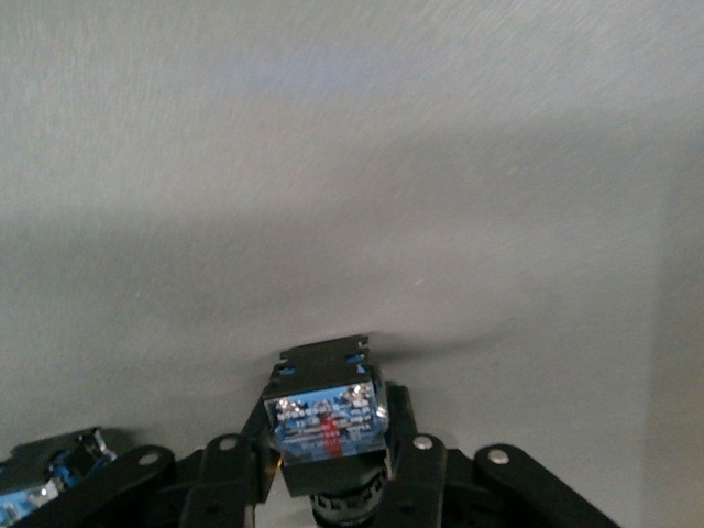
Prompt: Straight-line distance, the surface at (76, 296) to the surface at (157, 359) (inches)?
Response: 1.4 inches

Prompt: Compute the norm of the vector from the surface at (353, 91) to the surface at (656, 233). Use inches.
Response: 4.6 inches

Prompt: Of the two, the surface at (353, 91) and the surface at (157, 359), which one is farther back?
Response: The surface at (157, 359)

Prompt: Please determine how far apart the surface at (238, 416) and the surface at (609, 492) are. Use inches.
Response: 6.5 inches

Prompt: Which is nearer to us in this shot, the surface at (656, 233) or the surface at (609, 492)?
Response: The surface at (656, 233)

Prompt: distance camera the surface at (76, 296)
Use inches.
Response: 5.8 inches

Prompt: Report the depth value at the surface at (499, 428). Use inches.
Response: 6.8 inches

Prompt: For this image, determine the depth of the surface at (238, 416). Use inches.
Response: 6.5 inches

